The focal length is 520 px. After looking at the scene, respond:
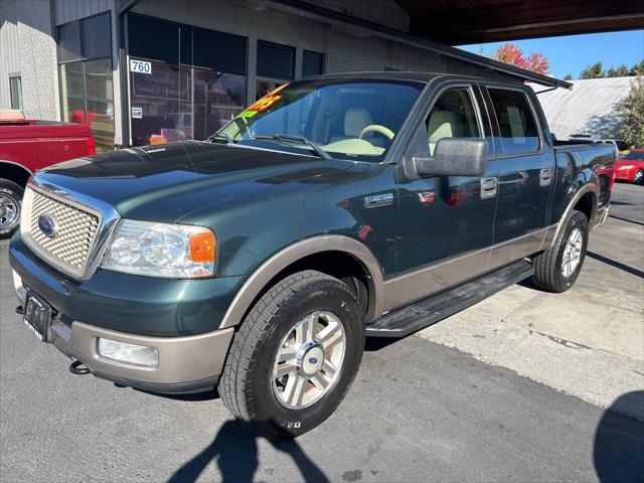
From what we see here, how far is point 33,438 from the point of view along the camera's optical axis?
8.91 ft

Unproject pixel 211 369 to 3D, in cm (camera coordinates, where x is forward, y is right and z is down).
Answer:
(242, -51, 59)

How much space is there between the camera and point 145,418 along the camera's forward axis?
9.66 ft

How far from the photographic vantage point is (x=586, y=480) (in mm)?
2584

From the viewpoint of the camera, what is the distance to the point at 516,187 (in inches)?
163

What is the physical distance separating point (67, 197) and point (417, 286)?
2.14 metres

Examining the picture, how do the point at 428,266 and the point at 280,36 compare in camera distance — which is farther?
the point at 280,36

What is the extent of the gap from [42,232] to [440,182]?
2.37 meters

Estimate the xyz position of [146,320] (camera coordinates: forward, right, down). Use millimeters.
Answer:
(2230, -750, 338)

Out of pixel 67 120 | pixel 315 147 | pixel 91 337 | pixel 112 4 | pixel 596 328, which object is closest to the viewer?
pixel 91 337

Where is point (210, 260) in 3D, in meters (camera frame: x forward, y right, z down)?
(2.31, -0.49, 0.08)

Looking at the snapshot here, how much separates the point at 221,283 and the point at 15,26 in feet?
54.5

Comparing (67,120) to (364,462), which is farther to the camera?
(67,120)

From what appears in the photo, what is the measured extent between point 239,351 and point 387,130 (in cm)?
173

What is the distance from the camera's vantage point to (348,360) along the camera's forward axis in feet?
9.74

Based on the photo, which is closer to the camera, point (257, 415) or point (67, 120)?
point (257, 415)

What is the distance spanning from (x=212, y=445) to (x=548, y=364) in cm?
250

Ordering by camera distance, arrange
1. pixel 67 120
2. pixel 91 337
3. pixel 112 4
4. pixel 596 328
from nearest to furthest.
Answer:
pixel 91 337 → pixel 596 328 → pixel 112 4 → pixel 67 120

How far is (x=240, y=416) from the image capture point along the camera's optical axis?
2.55 m

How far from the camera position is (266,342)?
8.10 feet

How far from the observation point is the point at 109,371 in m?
2.37

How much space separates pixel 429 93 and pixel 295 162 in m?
1.08

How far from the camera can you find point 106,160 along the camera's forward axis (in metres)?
3.18
